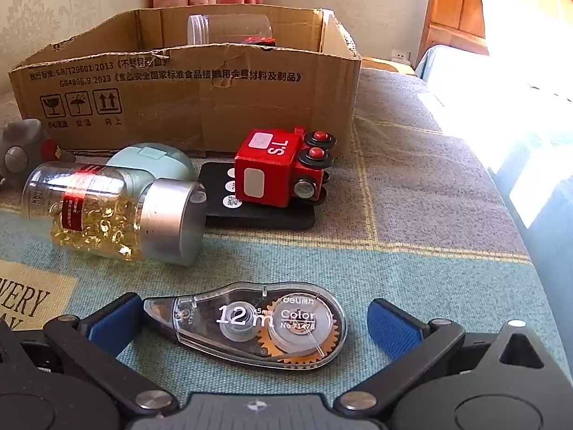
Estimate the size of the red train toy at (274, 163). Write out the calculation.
True size ≈ 4.7 cm
Edge pixels: (235, 157), (326, 173)
Size in the image = √((326 − 235)² + (173 − 157)²) = 92 px
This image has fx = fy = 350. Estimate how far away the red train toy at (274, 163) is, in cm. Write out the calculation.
Depth = focal length × true size / size in the image = 350 × 4.7 / 92 = 17.9 cm
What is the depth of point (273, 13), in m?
0.370
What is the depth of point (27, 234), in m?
0.182
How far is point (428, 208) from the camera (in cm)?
20.9
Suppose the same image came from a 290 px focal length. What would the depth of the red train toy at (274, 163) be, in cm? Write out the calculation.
Depth = focal length × true size / size in the image = 290 × 4.7 / 92 = 14.8 cm
